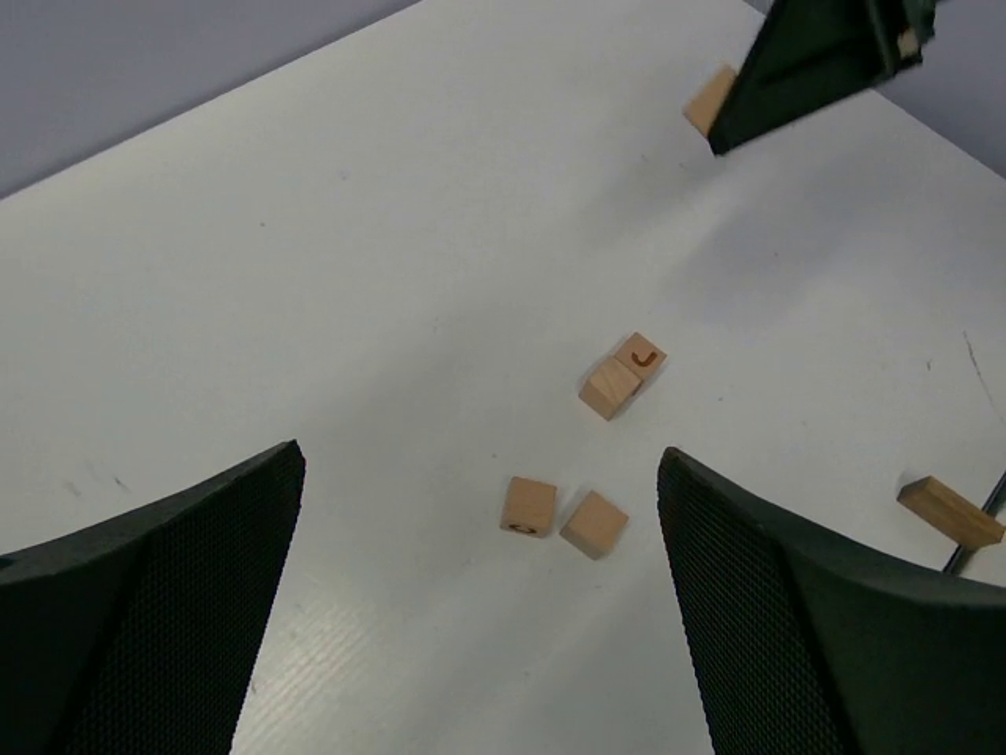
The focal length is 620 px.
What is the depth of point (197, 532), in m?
0.10
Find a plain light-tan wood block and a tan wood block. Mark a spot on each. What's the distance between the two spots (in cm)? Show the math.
Plain light-tan wood block: at (928, 496), depth ≈ 43.5 cm
Tan wood block: at (637, 353), depth ≈ 45.3 cm
Difference in the image plane ≈ 23.0 cm
Depth difference = 45.3 - 43.5 = 1.8 cm
Total distance = √(difference in the image plane² + depth difference²) = √(23.0² + 1.8²) = 23.1 cm
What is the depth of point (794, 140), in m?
0.61
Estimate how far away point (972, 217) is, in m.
0.60
